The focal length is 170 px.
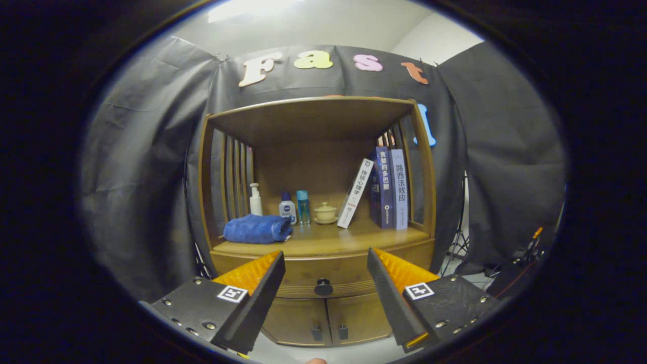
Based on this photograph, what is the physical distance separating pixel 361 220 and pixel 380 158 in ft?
0.863

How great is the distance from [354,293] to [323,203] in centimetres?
37.1

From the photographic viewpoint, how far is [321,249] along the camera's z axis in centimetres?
34.1

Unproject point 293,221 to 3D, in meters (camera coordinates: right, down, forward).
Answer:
(-0.127, 0.138, 0.599)

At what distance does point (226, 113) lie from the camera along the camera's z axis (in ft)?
1.066

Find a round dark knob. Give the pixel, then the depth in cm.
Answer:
(323, 287), 27.0 cm

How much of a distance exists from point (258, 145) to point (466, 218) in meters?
1.379

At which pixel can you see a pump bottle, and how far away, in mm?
[256, 200], 557 mm

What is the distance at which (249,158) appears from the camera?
610 millimetres

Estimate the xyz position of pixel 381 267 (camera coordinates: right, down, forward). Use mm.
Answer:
(38, 64, 101)

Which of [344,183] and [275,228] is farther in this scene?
[344,183]

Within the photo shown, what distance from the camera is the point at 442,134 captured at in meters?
0.741

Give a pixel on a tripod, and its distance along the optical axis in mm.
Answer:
[459,242], 895 mm

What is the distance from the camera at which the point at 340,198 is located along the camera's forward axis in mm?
677

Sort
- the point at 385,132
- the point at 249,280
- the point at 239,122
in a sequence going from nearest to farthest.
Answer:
the point at 249,280 → the point at 239,122 → the point at 385,132

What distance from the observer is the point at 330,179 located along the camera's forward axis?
0.674 meters

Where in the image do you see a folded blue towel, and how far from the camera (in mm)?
(258,228), 370 mm

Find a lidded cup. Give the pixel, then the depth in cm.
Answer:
(324,212), 56.6 cm

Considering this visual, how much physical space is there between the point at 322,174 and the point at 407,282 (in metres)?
0.614

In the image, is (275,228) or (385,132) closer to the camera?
(275,228)

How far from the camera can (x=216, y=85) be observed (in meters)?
0.596

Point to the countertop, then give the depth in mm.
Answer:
(323, 242), 386 mm

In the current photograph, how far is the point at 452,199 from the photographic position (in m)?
0.782
